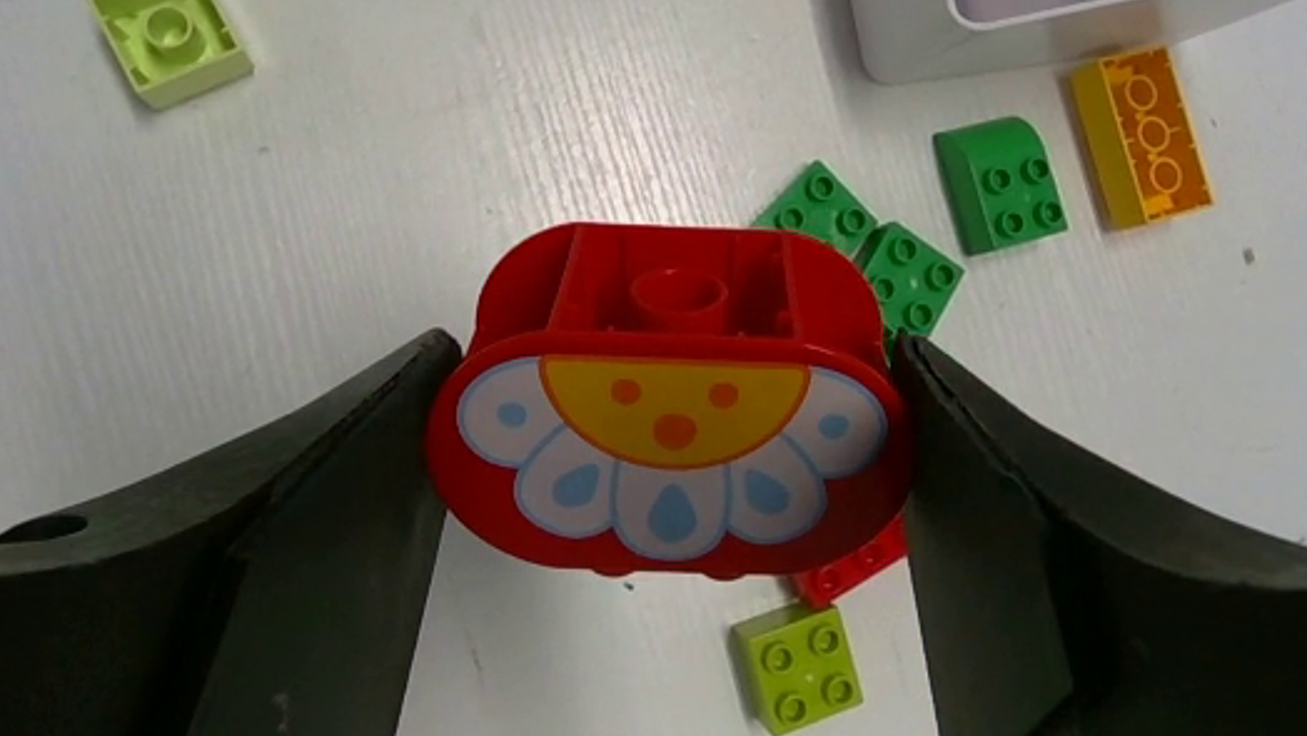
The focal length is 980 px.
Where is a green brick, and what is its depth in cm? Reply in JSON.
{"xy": [794, 647], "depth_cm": 30.7}
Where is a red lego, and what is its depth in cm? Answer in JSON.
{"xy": [672, 397], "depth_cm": 12.0}
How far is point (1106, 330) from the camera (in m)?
0.370
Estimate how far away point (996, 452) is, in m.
0.098
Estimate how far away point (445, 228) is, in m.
0.316
